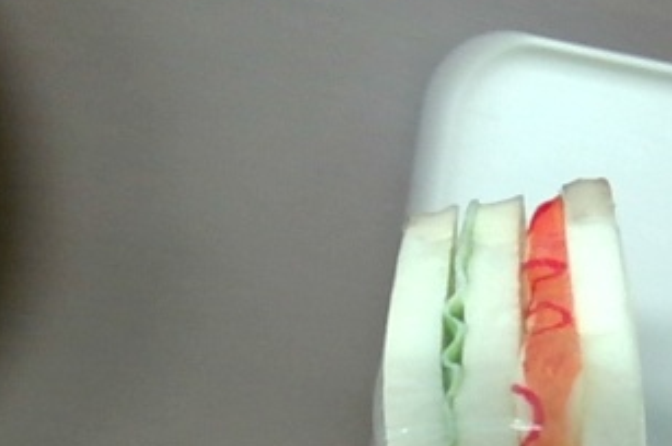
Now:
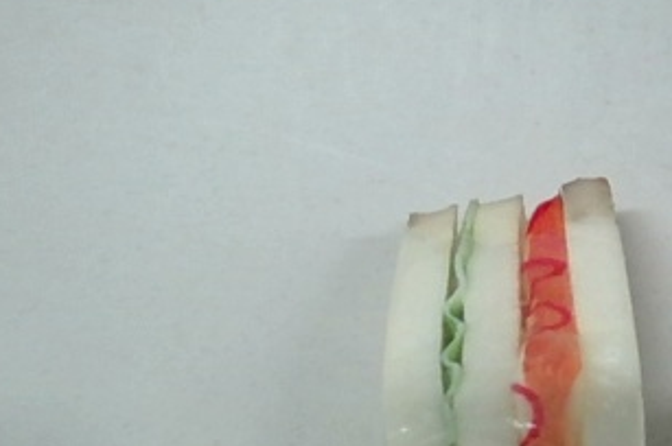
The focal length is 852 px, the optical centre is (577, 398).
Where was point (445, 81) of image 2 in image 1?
out of view
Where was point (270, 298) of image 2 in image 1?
out of view
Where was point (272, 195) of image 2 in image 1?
out of view
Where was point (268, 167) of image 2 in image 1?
out of view
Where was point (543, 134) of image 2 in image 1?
out of view
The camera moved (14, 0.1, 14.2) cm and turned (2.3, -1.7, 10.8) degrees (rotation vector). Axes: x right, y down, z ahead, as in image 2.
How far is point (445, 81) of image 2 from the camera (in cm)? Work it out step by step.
Same point in image 1: out of view, so can't triangulate
Depth: about 21.2 cm
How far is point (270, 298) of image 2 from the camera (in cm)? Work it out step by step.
Same point in image 1: out of view, so can't triangulate
Depth: about 22.1 cm
